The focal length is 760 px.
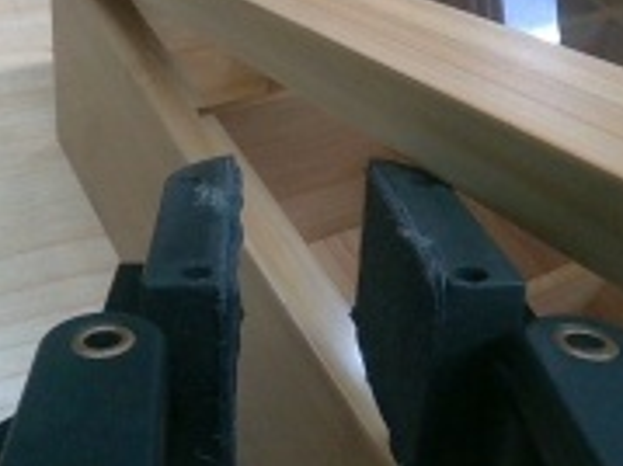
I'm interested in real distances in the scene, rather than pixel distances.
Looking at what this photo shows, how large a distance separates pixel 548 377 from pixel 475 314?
1.0cm

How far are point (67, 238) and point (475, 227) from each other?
0.17m

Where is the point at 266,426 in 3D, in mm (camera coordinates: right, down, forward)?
(-10, 42, 165)

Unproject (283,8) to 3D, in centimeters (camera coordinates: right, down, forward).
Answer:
(-0.5, -3.9, 12.9)

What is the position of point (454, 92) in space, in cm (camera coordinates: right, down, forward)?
(1.8, -1.8, 9.6)

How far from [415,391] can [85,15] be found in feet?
0.51

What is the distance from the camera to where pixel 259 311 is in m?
0.15

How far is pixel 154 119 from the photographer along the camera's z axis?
17.3cm

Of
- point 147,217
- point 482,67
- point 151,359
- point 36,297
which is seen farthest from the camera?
point 36,297

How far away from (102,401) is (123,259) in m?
0.17

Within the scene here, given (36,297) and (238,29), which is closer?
(238,29)

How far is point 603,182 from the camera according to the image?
0.08 metres

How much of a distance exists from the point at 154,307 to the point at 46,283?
6.16 inches

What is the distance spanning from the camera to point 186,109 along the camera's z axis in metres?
0.17

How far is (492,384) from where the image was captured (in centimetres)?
8.0

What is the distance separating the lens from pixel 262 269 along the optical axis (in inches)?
5.58

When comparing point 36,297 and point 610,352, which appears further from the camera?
point 36,297

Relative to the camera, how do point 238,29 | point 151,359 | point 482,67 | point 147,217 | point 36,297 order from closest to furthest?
point 151,359 < point 482,67 < point 238,29 < point 147,217 < point 36,297

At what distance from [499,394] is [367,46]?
0.05 metres

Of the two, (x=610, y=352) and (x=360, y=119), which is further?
(x=360, y=119)

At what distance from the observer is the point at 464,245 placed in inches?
3.32

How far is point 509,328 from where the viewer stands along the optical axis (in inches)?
3.09

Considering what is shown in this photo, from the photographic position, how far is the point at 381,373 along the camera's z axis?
3.78 inches
